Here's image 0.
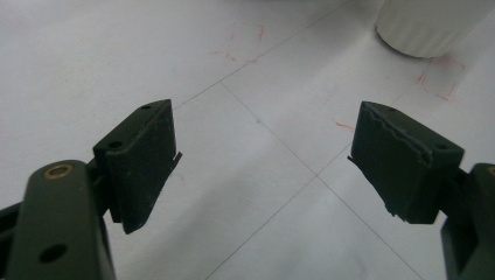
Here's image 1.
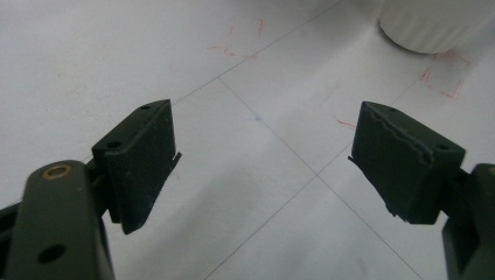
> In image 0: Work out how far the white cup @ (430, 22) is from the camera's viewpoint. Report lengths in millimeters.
168 mm.
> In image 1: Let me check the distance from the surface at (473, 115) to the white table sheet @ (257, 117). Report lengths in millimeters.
146 mm.
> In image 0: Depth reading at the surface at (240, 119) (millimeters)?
166 mm.
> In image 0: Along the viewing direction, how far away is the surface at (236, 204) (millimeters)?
139 mm.
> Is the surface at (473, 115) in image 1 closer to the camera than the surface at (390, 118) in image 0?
No.
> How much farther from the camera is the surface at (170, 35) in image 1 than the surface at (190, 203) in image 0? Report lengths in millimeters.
53 mm.
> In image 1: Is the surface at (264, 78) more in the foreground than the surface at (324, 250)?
No.
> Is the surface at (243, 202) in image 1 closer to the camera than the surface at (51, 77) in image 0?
Yes.
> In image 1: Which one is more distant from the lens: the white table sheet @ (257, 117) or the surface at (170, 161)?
The white table sheet @ (257, 117).
